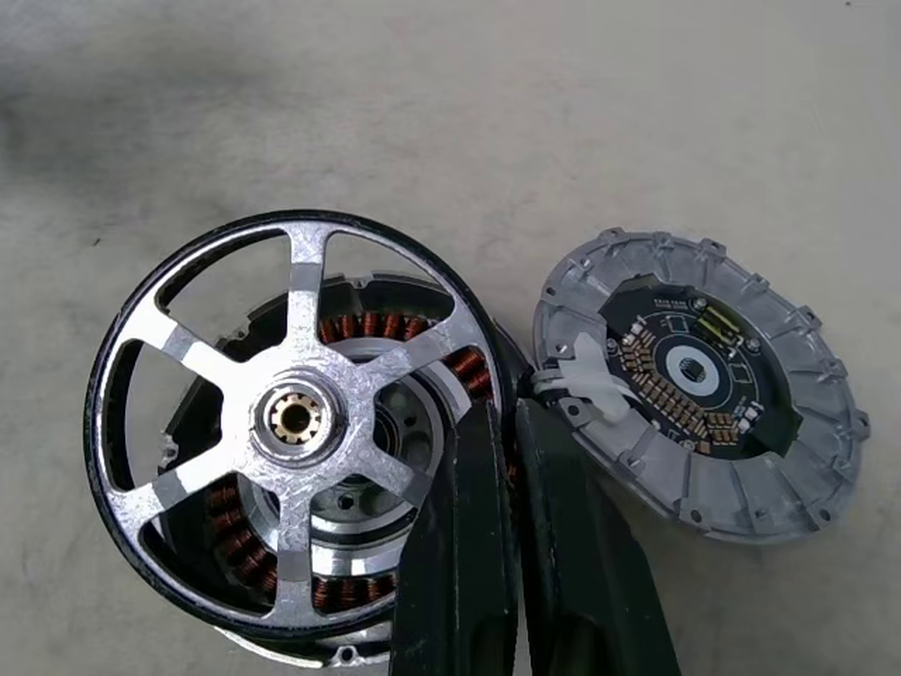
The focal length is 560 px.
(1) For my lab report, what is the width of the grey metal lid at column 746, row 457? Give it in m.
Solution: Around 0.081 m, I'd say.
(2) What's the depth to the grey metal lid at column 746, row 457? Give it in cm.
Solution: That's 12.7 cm.
